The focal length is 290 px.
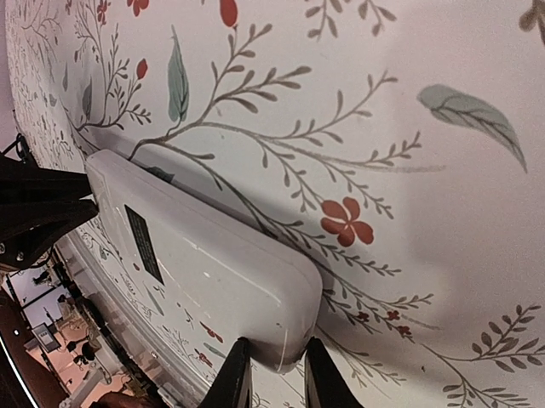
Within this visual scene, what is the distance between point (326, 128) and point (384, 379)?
88 millimetres

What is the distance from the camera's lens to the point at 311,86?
6.0 centimetres

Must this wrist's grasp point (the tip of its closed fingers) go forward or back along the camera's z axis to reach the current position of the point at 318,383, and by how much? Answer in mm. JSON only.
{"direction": "back", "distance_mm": 26}

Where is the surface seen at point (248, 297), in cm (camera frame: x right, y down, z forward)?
(-0.7, 2.6, 7.6)

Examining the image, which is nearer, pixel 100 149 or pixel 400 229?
pixel 400 229

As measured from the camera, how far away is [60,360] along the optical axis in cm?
247.3

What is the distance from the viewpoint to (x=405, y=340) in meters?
0.074

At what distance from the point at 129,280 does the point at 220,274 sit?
7.45 inches

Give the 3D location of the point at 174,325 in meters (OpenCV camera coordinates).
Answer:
(-0.075, 0.093, 0.198)

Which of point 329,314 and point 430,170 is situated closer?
point 430,170

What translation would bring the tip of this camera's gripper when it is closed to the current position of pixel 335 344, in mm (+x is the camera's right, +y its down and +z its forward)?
(21, -2, 0)

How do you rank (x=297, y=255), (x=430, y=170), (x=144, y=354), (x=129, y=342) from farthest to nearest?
1. (x=129, y=342)
2. (x=144, y=354)
3. (x=297, y=255)
4. (x=430, y=170)

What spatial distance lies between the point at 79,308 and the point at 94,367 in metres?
2.313

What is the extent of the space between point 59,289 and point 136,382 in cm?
292.1

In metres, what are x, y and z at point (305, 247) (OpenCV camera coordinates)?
(0.009, 0.013, 0.082)

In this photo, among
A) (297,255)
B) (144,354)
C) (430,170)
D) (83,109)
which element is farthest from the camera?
(144,354)

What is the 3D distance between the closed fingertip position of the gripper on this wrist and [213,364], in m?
0.125

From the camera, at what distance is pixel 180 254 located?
9.1cm

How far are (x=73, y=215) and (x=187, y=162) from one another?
0.274ft

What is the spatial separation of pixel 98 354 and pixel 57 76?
103.9 cm

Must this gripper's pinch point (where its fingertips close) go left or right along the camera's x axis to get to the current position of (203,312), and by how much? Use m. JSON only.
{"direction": "left", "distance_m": 0.027}

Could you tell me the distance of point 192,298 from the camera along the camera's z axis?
0.103 metres

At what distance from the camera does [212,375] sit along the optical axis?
0.207 m

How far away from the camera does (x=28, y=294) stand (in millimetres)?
2614

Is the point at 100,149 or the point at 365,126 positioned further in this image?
the point at 100,149

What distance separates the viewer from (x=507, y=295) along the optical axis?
5.0 centimetres

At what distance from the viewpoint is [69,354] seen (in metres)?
2.564
